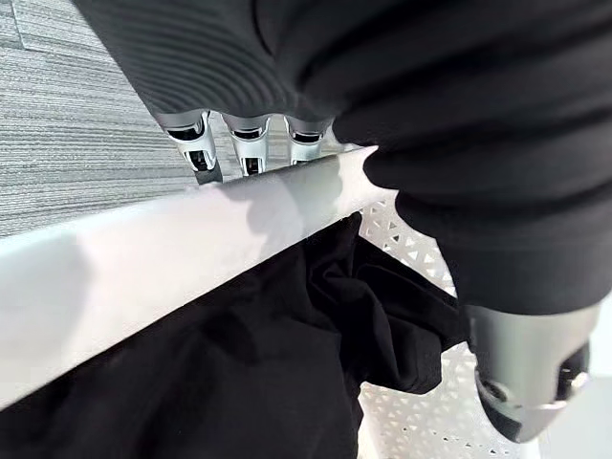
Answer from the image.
Operator: Where along the depth axis is the spot at (x=112, y=162), counting from the camera? (Unit: millimeters)
Robot: 513 mm.
Operator: Where along the depth axis is the spot at (x=316, y=203), counting from the camera? (Unit: millimeters)
Robot: 106 mm.
Operator: If I'm looking through this camera, how far away is the spot at (x=27, y=153)? (Unit: millimeters)
Robot: 436 mm.
Operator: Using depth, how far is the spot at (x=470, y=338) from the spot at (x=27, y=153)? (Unit: millimeters)
Robot: 615 mm.
Operator: Let me know the depth of the spot at (x=509, y=386). (Unit: millimeters)
Robot: 65 mm.
Operator: Depth reading at the spot at (x=470, y=338)? (Unit: millimeters)
Robot: 67 mm.
